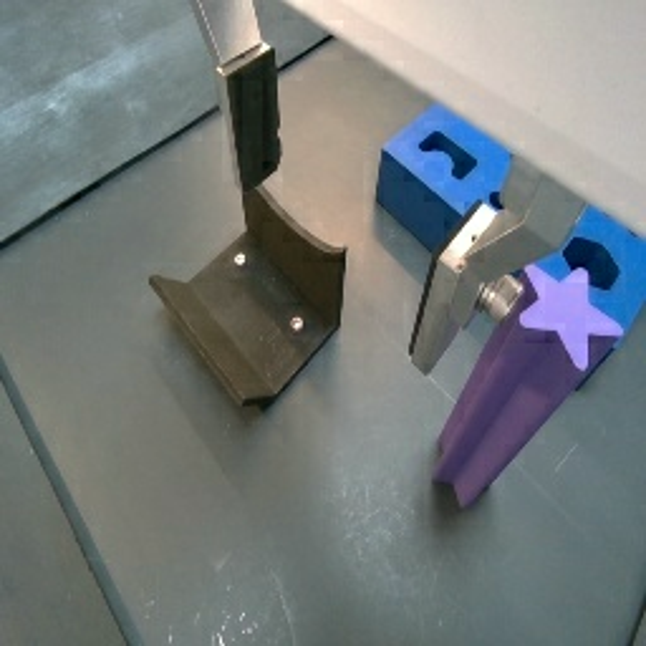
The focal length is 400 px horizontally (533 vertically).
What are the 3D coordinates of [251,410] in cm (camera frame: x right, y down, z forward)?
(-5.1, 5.1, 30.9)

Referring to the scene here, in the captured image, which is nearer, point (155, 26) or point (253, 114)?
point (253, 114)

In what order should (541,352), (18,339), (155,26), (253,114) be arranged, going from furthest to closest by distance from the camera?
1. (155,26)
2. (18,339)
3. (541,352)
4. (253,114)

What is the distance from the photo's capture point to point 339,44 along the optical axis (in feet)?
1.809

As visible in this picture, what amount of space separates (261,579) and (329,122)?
37.9 cm

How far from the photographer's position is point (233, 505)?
0.909 ft

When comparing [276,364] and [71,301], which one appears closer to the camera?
[276,364]

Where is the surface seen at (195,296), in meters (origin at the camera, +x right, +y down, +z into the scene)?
(-0.105, -0.017, 0.344)

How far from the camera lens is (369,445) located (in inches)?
11.74

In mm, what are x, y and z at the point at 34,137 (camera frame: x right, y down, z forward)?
(-281, -139, 389)

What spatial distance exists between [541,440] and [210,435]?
0.254 metres

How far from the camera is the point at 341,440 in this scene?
29.9 cm

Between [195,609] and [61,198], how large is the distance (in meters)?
0.334

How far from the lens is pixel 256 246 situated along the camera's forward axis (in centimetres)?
37.4

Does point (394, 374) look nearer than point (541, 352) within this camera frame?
No

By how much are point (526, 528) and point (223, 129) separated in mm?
425

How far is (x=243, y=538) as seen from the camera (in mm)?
268

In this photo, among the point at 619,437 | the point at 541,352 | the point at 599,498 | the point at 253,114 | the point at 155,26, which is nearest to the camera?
the point at 253,114

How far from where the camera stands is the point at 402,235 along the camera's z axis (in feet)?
1.287

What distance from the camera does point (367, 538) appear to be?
0.269 metres

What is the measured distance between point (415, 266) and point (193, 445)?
23.1 cm

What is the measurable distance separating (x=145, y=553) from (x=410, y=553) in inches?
7.03

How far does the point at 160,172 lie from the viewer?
430 millimetres
